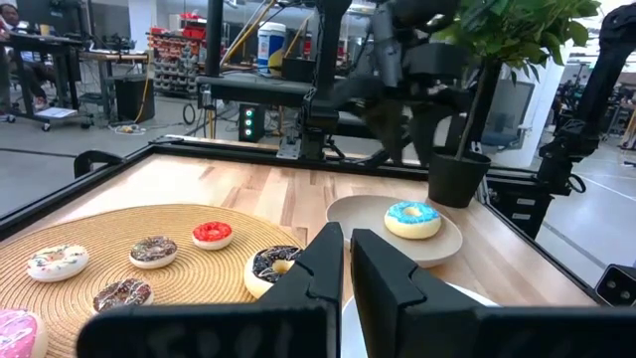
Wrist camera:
Q: Moving from the light blue donut at (429, 214) to the dark chocolate donut at (279, 253), does the horizontal pixel coordinate increase? Format: JSON
A: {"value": "no"}
Q: Which word wrongly describes where the dark chocolate donut at (279, 253) is relative to the light blue donut at (429, 214), left or right? Format: JSON
A: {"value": "right"}
